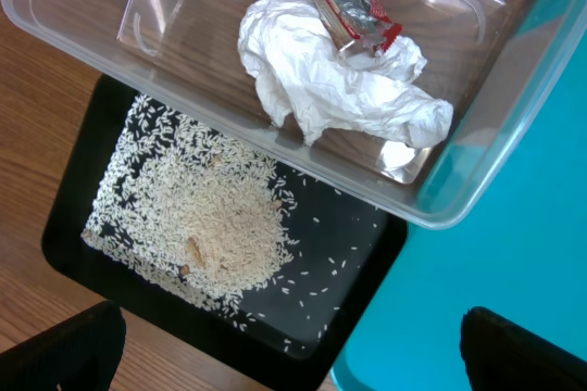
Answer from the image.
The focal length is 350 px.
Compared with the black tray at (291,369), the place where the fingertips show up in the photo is higher.
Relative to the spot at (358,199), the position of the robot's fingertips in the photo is lower.
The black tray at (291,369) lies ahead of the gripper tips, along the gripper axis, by 14.8 centimetres.
